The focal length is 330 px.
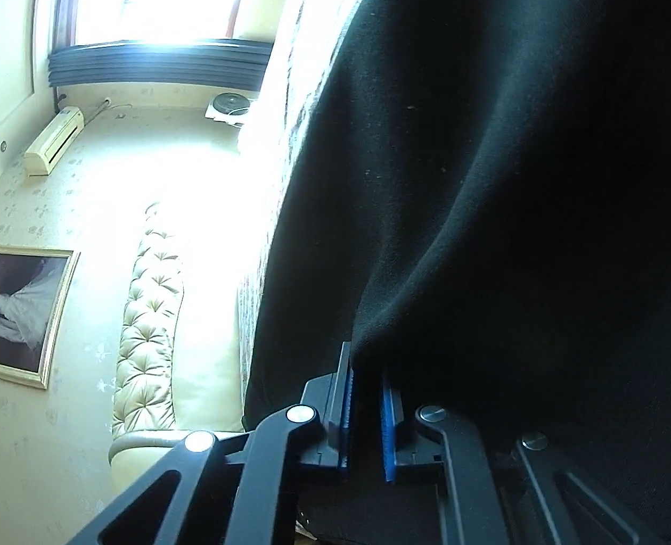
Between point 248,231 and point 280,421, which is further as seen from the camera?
point 248,231

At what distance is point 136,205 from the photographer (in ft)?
6.303

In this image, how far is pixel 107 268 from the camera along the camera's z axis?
161.9 centimetres

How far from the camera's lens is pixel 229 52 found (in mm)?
2363

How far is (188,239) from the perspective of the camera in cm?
155.4

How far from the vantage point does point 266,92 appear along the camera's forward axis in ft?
3.401

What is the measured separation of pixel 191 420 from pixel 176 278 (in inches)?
26.67

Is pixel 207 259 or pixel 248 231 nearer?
pixel 248 231

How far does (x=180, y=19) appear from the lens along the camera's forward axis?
2.138 metres

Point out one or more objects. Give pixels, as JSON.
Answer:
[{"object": "black pants", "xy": [554, 180]}]

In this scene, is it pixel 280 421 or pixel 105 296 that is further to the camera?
pixel 105 296

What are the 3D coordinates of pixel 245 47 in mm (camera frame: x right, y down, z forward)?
(-863, -2003, 2359)

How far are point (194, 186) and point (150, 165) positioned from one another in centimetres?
75.4

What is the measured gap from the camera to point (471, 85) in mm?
90

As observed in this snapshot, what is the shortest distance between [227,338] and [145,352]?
0.384m

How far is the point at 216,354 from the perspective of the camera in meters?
1.201

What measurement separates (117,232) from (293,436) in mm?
2222

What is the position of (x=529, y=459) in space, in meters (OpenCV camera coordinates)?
(0.045, 0.045, 0.058)
